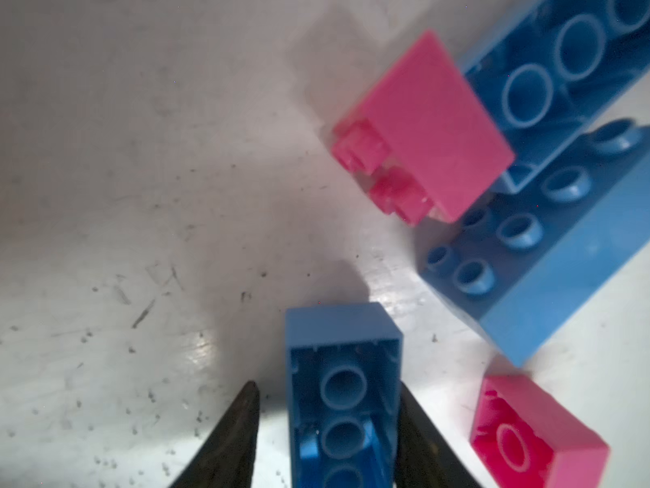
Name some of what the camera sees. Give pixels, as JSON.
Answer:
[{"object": "small blue lego", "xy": [343, 380]}]

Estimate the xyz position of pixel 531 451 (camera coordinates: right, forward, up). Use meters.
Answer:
(0.068, 0.092, -0.064)

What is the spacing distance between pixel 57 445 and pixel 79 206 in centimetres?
7.7

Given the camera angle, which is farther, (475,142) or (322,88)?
(322,88)

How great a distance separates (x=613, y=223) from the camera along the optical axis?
6.7 centimetres

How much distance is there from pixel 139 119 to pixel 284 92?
4.0 cm

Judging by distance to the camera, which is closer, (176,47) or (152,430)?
(176,47)

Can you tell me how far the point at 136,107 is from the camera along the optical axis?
7.3cm

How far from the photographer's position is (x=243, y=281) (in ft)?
0.290

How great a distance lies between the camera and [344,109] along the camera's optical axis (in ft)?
0.265

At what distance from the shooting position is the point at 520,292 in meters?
0.067

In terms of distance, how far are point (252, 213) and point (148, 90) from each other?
4.1cm

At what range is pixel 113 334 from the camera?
86 millimetres

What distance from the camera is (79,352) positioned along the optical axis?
86 millimetres

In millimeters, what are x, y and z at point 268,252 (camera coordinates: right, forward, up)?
(-18, 87, -2)

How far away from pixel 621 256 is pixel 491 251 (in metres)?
0.029

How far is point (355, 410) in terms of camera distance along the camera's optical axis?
0.273 ft
